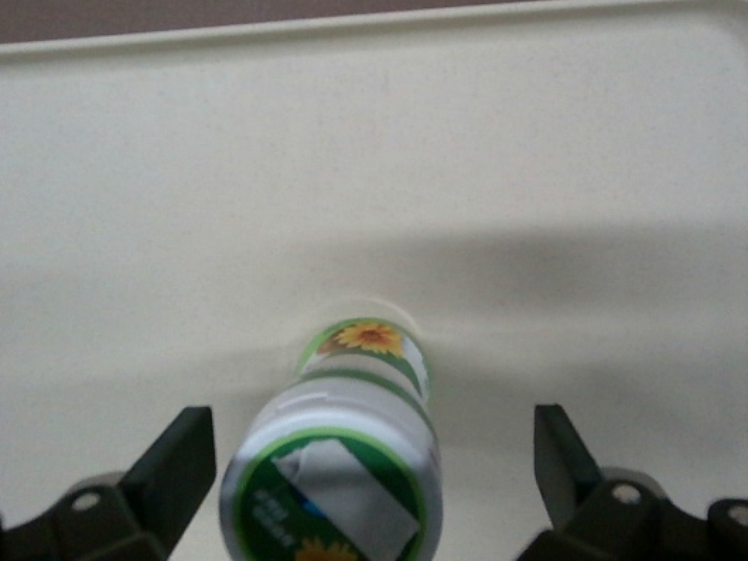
- Where's the tray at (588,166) relative to the claw, left or right?
- Right.
- Along the approach vector, what's the offset from the TCP to the tray? Use centimetres.
- 5.8 centimetres.
- in the cam frame, jaws up or down toward the tray
- Up.
- How far is the green gum from the end effector fingertips? Use centimetres.
- 3.0 centimetres.
